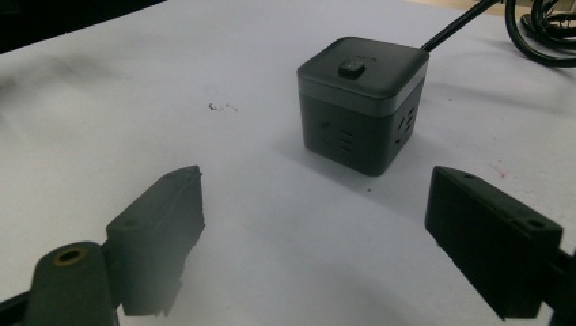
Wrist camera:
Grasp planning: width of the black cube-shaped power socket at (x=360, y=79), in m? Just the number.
0.072
